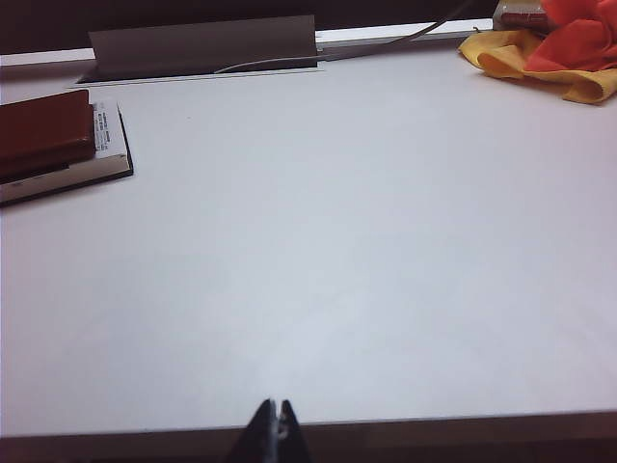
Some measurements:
Query: Quick check: how far is point (292,149) from the orange-and-yellow cloth @ (554,53)?
Result: 36 cm
Query: How much is the distance from point (338,300) to point (22,176)?
Result: 32 cm
Query: Which has more distance from the camera: the orange-and-yellow cloth @ (554,53) or point (338,300)?
Result: the orange-and-yellow cloth @ (554,53)
Query: please estimate depth for point (177,78)
Result: 67 cm
Query: Find the distance between point (22,176) and the camera.
Result: 40 cm
Query: Pick the nearer of point (292,149) and point (527,425).
Result: point (527,425)
Query: Estimate depth: point (125,247).
Result: 34 cm
